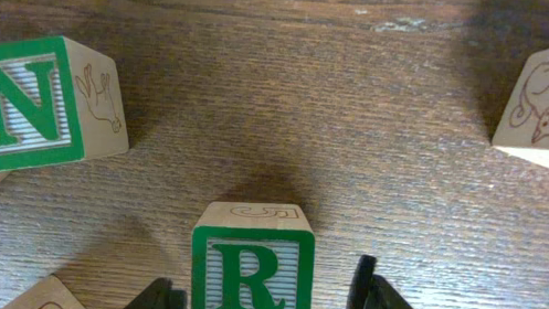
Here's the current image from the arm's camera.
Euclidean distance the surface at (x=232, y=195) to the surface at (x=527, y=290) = 10.2 cm
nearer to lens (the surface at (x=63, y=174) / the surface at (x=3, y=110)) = the surface at (x=3, y=110)
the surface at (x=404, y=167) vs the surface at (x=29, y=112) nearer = the surface at (x=29, y=112)
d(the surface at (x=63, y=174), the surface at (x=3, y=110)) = 3.7 cm
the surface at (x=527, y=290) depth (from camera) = 12.3 cm
